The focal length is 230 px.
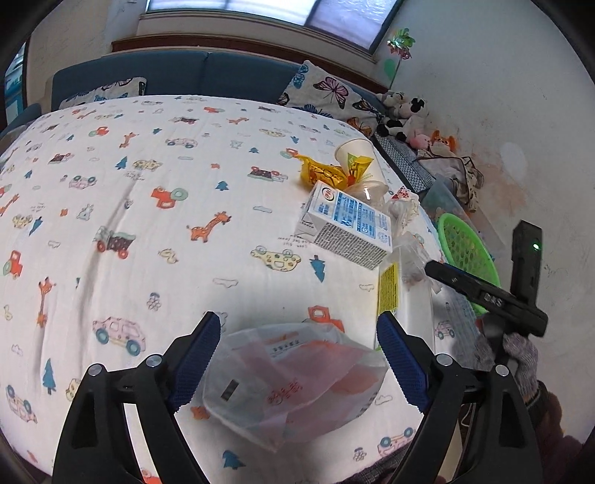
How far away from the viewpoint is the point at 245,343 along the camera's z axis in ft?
0.494

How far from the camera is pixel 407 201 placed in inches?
12.03

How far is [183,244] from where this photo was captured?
204mm

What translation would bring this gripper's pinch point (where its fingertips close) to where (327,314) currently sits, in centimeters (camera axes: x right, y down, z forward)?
(3.0, 2.4, 8.4)

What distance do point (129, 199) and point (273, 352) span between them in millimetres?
227

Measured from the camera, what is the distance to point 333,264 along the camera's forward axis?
0.254 metres

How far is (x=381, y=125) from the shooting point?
47.09 inches

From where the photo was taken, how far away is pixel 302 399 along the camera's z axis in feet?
0.392

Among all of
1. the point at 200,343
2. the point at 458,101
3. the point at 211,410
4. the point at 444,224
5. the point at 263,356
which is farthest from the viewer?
the point at 458,101

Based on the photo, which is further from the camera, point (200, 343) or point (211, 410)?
point (211, 410)

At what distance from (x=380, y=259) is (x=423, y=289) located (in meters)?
0.068

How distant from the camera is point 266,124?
0.412 metres

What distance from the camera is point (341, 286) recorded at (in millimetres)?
240

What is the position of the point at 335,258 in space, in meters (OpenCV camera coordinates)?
(0.044, 0.006, 0.260)

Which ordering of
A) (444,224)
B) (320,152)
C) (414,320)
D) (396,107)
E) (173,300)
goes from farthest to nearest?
(396,107) > (444,224) > (320,152) > (414,320) > (173,300)

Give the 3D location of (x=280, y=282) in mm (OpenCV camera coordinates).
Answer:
(-16, 28, 218)

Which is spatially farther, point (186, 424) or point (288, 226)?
point (288, 226)

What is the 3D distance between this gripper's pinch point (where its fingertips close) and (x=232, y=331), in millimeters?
74

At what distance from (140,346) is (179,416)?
0.201 ft

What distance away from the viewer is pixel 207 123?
13.66 inches

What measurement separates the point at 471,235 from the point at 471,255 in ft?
0.194

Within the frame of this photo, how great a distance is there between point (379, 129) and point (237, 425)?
1.519 metres

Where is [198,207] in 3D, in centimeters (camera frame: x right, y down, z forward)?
(-11.0, -5.1, 23.5)

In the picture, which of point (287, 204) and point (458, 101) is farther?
point (458, 101)

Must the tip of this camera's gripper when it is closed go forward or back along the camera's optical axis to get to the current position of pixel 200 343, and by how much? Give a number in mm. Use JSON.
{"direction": "back", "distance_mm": 45}

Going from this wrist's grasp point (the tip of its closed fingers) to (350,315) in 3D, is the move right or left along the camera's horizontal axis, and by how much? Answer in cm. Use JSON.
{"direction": "right", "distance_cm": 5.5}

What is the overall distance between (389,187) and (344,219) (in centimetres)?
25.0
